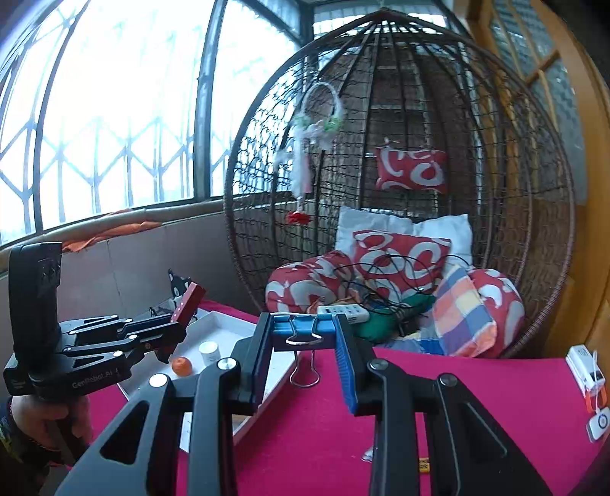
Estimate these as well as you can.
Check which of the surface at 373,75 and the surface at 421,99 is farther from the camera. the surface at 421,99
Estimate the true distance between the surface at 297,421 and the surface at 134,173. 887 mm
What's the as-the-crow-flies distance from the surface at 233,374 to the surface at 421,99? 1451 mm
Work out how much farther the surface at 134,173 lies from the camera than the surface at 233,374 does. 575 mm
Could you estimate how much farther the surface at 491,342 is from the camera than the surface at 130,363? 211 mm
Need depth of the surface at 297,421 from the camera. 296 mm
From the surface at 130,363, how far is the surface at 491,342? 547 mm
